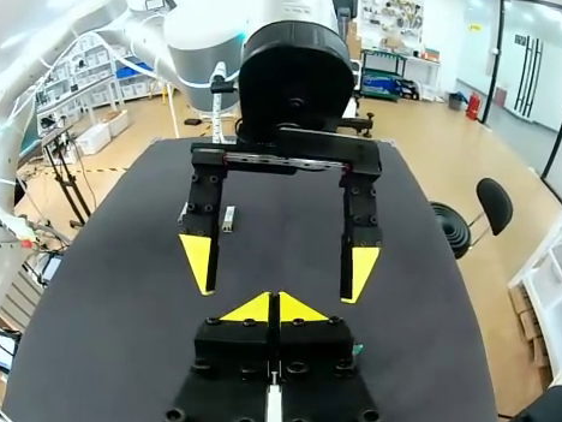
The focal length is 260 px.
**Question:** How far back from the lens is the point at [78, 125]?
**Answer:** 3.07 m

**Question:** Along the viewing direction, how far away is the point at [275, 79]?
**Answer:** 0.12 m

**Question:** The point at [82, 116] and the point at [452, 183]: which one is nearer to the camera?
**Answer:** the point at [452, 183]

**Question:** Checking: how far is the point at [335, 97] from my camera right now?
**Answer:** 0.14 m

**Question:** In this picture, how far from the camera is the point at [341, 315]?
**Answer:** 0.29 m

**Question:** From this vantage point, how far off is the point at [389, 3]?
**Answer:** 2.52 m

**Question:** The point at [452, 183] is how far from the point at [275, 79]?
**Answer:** 2.13 m

